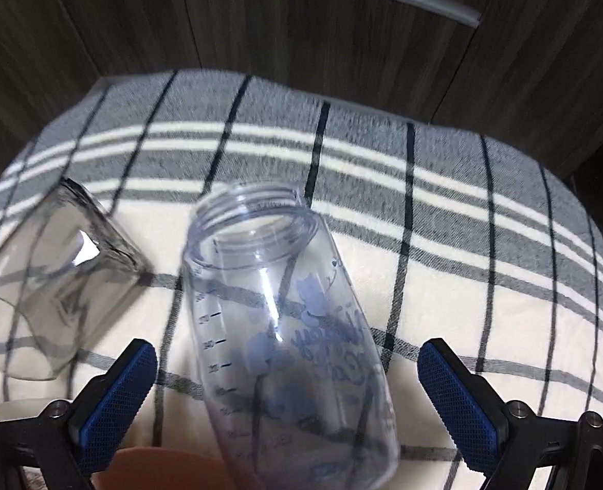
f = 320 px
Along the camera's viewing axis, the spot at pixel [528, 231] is 7.3 inches out.
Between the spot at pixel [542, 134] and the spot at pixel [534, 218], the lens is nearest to the spot at pixel [534, 218].
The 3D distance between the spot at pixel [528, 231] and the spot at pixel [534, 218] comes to 0.6 inches.
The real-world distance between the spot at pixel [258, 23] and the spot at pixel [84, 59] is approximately 22.4 inches.
